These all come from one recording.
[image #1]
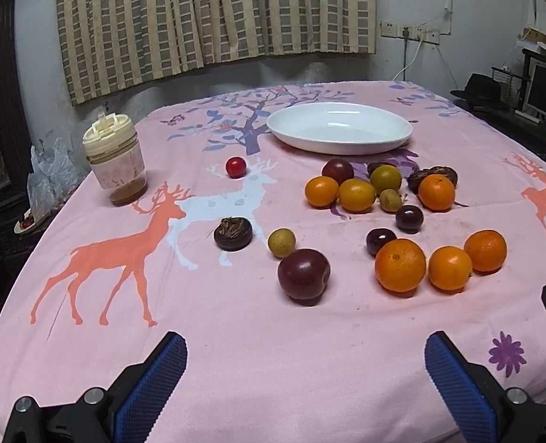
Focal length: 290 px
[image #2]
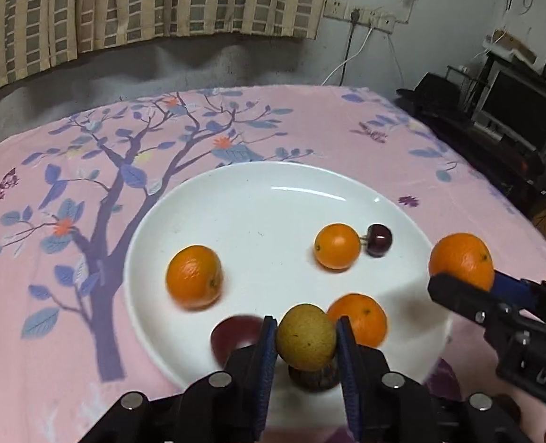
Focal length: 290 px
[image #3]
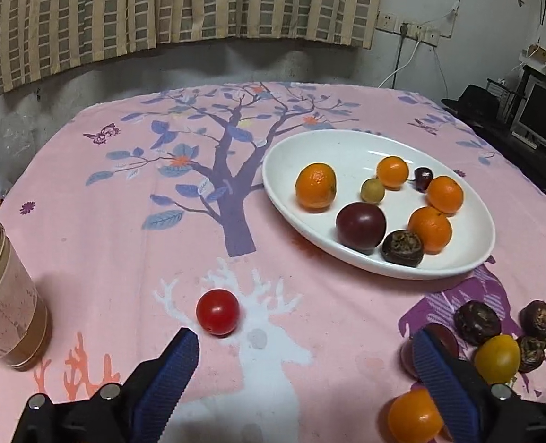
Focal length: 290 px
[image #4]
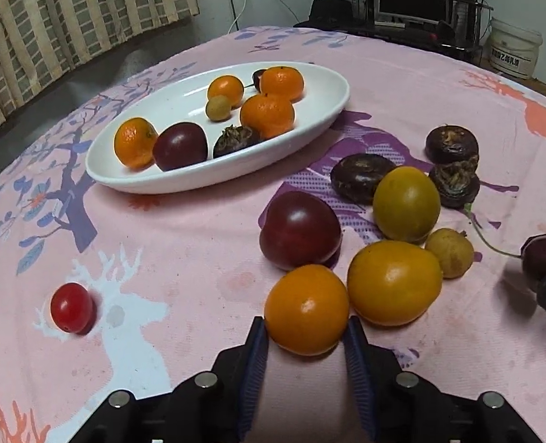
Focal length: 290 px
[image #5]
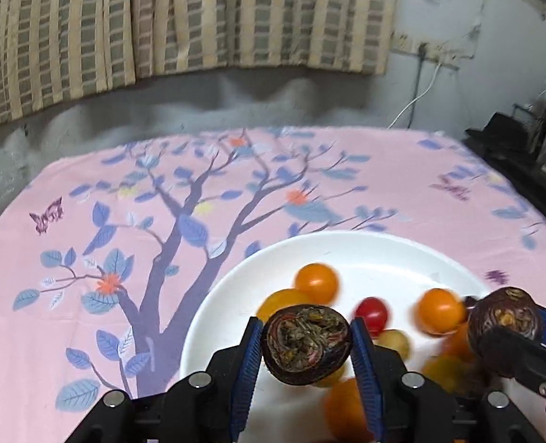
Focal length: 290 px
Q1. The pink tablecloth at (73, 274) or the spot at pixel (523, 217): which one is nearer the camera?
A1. the pink tablecloth at (73, 274)

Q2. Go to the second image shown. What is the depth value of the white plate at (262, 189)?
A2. 301 mm

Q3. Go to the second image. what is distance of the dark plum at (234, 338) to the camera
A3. 150 mm

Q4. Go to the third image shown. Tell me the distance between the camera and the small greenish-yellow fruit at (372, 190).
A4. 293 mm

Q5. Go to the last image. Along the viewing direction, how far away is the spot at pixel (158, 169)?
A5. 409 mm

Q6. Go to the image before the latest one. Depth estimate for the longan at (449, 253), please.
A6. 117 mm

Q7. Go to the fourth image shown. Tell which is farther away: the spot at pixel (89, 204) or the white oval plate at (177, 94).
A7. the white oval plate at (177, 94)

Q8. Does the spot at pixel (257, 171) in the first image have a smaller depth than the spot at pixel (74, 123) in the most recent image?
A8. yes

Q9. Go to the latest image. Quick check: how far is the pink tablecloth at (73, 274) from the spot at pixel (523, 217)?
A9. 602 mm

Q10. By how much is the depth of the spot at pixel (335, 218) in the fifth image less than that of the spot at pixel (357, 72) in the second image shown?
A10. 750 mm

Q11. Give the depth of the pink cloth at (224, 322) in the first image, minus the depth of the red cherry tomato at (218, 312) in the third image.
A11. 38 mm

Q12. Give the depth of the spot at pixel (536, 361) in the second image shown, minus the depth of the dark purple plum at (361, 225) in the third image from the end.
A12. -156 mm

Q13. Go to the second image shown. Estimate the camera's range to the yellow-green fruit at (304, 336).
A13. 102 mm

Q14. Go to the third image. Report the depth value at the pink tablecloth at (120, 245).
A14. 237 mm

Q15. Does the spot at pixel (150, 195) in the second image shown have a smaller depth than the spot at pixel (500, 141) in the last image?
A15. yes

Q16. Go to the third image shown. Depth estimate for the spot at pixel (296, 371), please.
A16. 167 mm

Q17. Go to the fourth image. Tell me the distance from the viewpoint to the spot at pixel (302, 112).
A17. 263 mm

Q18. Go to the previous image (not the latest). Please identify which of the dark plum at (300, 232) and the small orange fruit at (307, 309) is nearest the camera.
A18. the small orange fruit

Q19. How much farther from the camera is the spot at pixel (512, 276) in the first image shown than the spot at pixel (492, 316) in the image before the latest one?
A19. 92 mm

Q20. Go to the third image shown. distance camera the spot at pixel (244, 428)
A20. 136 mm

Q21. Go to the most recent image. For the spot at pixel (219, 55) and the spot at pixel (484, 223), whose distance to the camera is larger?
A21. the spot at pixel (219, 55)

